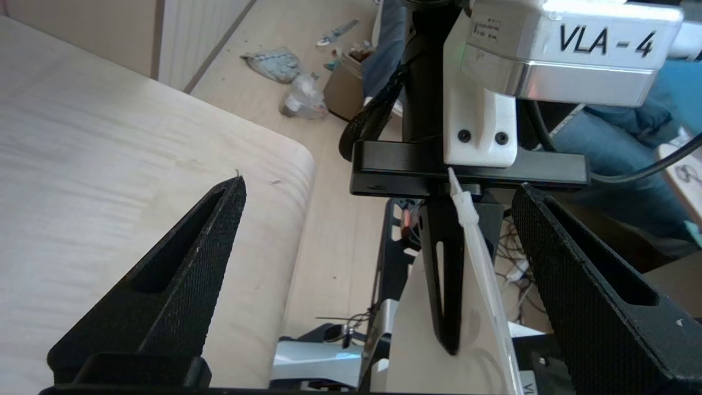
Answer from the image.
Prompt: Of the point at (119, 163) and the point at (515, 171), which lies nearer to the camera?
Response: The point at (515, 171)

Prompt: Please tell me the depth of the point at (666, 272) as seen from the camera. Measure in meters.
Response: 1.324 m

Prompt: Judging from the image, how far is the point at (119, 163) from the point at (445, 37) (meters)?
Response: 0.268 m

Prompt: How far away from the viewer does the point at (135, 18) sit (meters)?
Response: 0.313 m

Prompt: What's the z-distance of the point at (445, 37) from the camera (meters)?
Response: 0.162 m

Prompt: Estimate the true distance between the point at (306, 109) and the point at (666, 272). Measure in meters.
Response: 1.547 m

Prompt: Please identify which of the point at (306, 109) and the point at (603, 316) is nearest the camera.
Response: The point at (603, 316)

